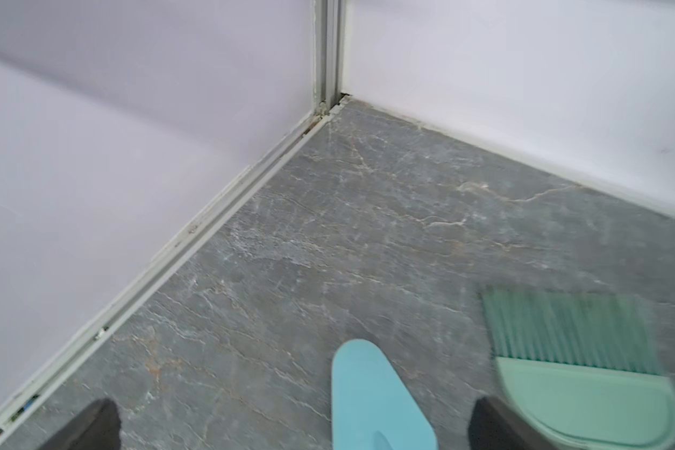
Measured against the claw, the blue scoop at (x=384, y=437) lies right.
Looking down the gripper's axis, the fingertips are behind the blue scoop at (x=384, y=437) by 100 millimeters.
